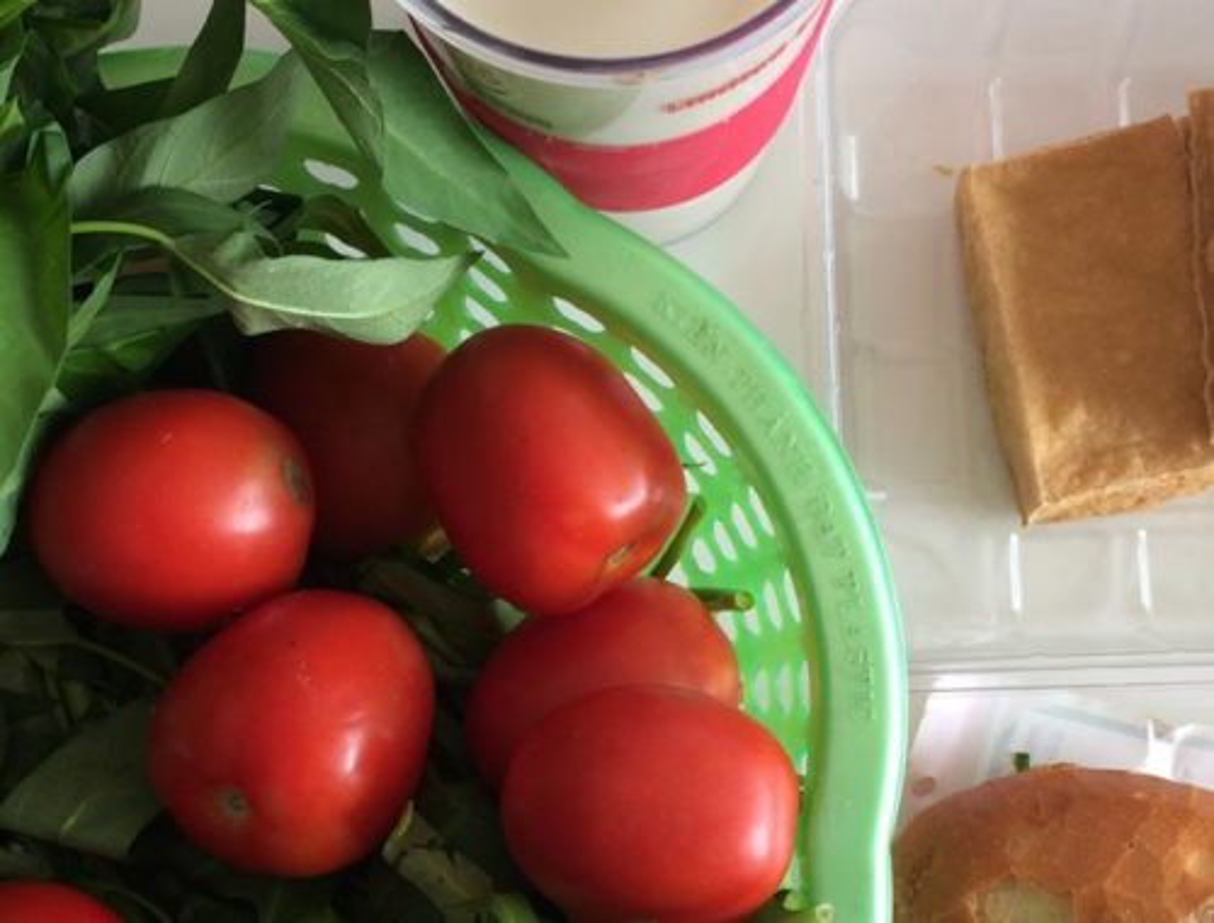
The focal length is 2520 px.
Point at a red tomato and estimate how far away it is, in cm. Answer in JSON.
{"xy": [545, 467], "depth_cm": 52.3}
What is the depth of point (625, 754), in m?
0.498
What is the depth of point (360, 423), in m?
0.565
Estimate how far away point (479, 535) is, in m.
0.535
